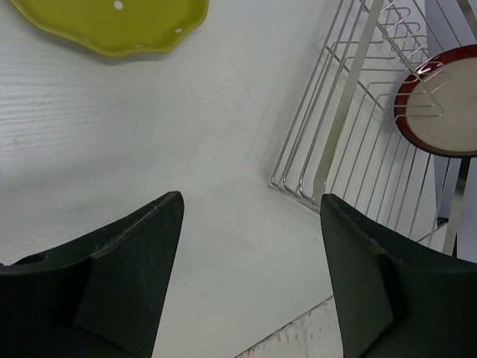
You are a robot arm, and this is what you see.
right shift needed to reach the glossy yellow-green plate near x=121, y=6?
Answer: No.
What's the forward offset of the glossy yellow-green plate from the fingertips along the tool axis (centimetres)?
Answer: About 19.5 centimetres, forward only.
